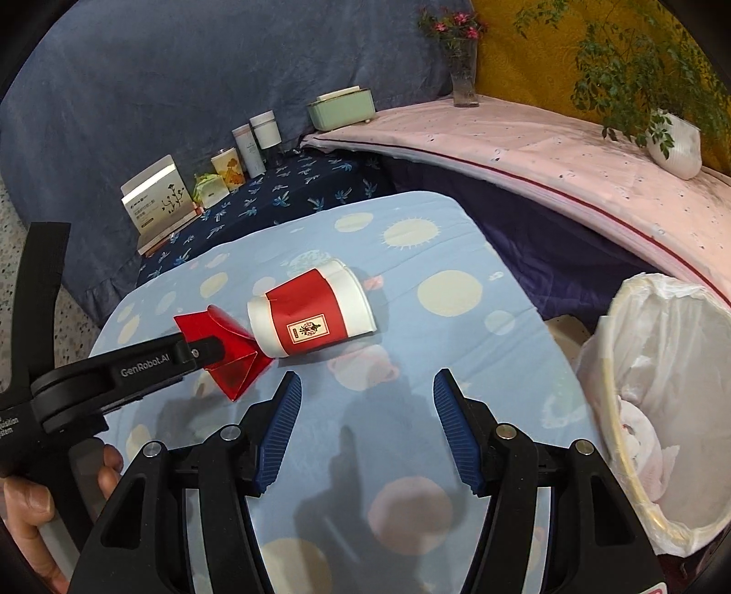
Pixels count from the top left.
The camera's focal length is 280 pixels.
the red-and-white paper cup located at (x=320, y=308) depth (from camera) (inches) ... 7.8
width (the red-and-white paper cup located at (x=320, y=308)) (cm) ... 8.6
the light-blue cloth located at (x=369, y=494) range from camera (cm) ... 13.8
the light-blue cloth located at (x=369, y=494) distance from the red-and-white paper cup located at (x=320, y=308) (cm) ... 12.7
